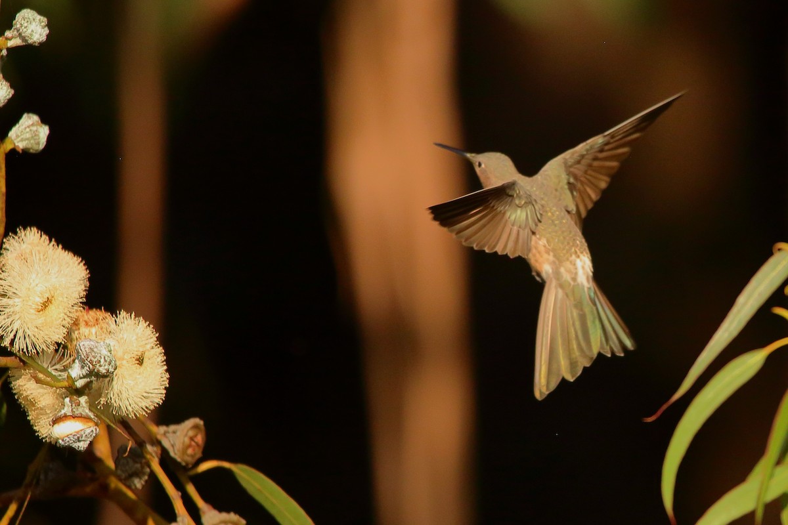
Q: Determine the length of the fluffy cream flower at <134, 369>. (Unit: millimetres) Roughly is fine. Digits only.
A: 53
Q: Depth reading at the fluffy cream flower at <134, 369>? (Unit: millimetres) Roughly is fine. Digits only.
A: 555
